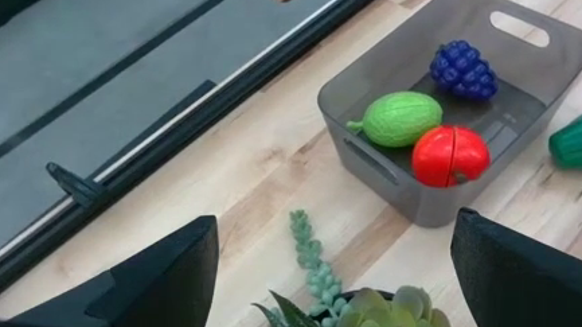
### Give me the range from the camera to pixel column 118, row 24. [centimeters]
213.0 cm.

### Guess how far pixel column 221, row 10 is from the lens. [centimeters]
202.4 cm.

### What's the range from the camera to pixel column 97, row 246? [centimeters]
41.4 cm.

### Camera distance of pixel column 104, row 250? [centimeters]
41.0 cm.

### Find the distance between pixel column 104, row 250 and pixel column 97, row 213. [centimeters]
4.1 cm.

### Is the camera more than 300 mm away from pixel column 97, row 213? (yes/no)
Yes.

